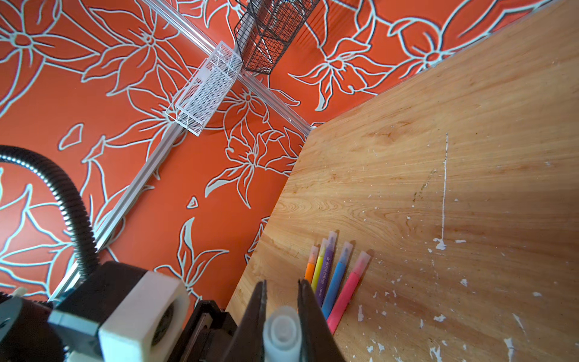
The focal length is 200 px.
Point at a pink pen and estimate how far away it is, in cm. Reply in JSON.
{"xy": [338, 309], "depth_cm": 31.1}
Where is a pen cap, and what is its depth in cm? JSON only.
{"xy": [362, 260], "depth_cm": 32.0}
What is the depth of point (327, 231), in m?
0.440
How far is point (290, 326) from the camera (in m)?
0.069
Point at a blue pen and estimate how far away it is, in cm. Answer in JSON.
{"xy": [340, 268], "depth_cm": 34.8}
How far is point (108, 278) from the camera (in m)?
0.102
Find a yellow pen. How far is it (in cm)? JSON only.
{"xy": [324, 242], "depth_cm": 41.5}
